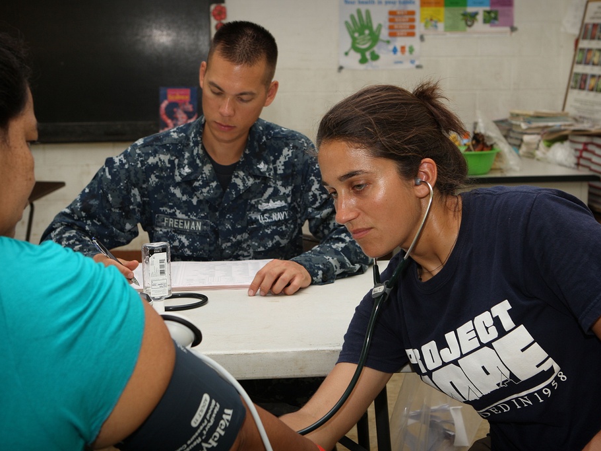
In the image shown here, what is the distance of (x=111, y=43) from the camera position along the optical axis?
3.45 metres

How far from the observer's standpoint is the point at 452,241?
1.20m

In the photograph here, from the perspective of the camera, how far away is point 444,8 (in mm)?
3632

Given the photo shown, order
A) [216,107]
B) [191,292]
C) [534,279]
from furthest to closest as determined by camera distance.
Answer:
[216,107] > [191,292] > [534,279]

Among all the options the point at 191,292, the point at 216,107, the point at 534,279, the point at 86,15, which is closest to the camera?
the point at 534,279

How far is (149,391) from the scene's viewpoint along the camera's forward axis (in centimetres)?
68

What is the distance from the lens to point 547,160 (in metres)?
3.42

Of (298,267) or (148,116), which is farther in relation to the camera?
(148,116)

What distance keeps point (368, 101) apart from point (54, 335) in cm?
79

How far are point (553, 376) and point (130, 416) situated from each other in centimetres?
76

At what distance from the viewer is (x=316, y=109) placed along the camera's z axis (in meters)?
3.68

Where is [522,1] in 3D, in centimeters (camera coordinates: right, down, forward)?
(128, -129, 370)

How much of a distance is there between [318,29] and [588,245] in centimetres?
283

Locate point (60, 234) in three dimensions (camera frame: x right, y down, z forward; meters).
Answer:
(-0.70, 0.02, 1.87)

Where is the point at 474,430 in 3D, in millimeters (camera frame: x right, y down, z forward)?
(442, 519, 1625)

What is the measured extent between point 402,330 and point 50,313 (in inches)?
30.1

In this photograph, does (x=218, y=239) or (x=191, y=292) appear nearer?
(x=191, y=292)

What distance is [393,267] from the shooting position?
132cm

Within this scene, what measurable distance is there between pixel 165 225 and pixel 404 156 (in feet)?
3.58

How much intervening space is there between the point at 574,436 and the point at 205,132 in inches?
57.2

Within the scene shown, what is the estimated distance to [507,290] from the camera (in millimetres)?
1114

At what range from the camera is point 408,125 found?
47.6 inches

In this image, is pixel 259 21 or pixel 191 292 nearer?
pixel 191 292
